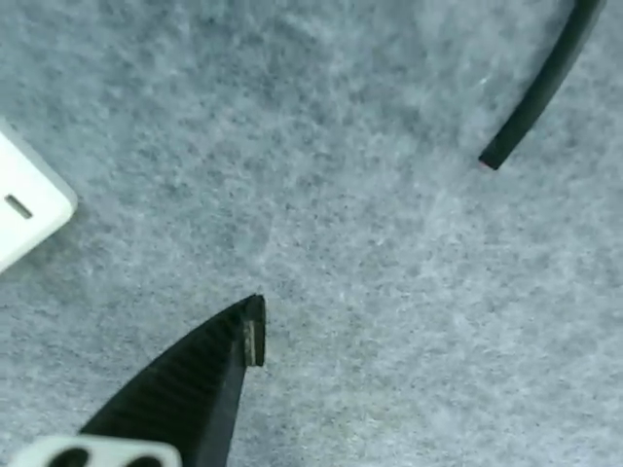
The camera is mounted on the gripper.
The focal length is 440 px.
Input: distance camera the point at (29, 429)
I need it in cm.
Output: Approximately 18.8 centimeters
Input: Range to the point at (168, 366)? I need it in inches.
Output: Approximately 3.9 inches
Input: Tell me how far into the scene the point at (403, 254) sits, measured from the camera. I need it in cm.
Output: Approximately 13.7 centimeters
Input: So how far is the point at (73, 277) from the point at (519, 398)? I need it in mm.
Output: Approximately 167 millimeters
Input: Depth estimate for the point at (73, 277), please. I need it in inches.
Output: Approximately 5.7 inches
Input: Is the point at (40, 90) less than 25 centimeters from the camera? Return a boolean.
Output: True
